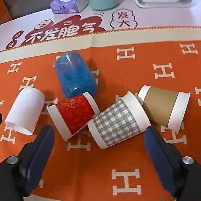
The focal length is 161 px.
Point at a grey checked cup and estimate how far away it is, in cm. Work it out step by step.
Location: (119, 123)
Opposite edges: (95, 141), (142, 107)
Size in the image = √((142 - 95)² + (141 - 107)²) = 58 px
Actual size ≈ 9.0 cm
Depth = focal length × actual size / size in the image = 161 × 9.0 / 58 = 25.0 cm
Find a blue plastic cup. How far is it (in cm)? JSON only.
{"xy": [75, 76], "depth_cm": 32.2}
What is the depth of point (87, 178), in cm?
24.9
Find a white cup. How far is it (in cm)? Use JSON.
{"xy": [25, 112], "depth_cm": 29.9}
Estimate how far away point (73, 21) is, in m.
0.583
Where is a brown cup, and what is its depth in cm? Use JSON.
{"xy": [165, 108], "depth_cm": 23.9}
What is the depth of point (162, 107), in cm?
24.2
